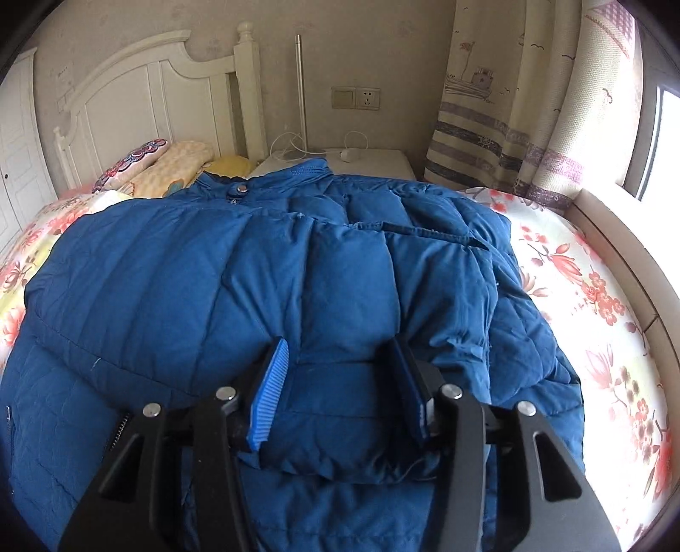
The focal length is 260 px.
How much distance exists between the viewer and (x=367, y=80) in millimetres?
707

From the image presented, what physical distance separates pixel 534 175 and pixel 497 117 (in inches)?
12.94

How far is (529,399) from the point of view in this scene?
98mm

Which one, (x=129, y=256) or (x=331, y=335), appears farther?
(x=129, y=256)

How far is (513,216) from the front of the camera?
0.890 feet

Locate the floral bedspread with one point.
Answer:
(595, 297)

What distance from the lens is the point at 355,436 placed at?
0.089 m

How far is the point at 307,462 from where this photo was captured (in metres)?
0.083

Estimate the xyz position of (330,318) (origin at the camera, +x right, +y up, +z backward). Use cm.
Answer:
(-0.4, -1.7, -11.5)

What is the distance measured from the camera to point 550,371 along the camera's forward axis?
4.05 inches

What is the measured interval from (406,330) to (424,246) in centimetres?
5.0

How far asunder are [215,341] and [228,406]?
0.046m

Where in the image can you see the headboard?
[140,89]

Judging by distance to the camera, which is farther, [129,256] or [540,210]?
[540,210]

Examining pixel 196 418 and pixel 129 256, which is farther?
pixel 129 256

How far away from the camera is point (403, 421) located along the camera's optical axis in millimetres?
91

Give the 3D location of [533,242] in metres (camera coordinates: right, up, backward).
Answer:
(0.220, 0.042, -0.237)

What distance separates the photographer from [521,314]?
4.93 inches

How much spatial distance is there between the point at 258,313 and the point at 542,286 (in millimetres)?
237
